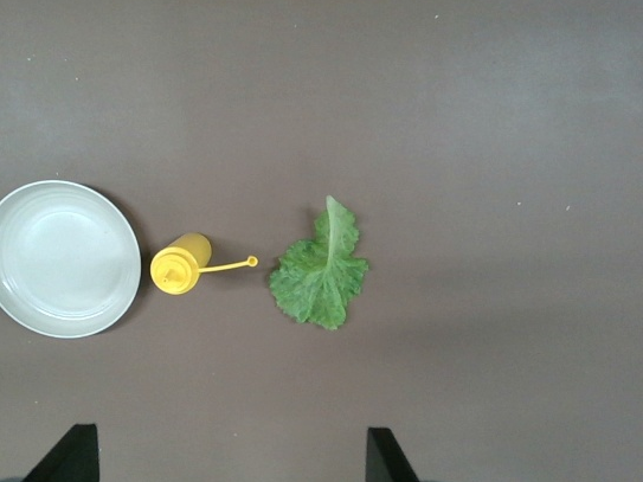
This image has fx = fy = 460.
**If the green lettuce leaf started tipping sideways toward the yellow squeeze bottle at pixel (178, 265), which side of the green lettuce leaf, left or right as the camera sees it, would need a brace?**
left

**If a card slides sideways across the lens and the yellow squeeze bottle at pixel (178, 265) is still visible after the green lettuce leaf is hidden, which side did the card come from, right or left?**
right

